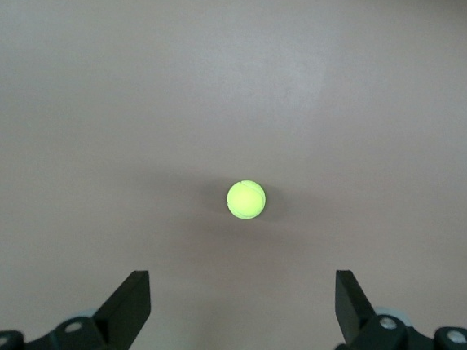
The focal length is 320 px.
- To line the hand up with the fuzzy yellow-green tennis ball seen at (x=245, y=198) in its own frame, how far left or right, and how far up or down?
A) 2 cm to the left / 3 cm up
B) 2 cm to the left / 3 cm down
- B)
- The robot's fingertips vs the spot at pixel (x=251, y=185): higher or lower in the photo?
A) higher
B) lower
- B)
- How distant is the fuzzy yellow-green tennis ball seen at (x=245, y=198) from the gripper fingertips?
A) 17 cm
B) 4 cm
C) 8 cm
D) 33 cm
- D)
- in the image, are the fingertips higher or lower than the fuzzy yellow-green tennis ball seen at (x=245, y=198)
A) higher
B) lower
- B)
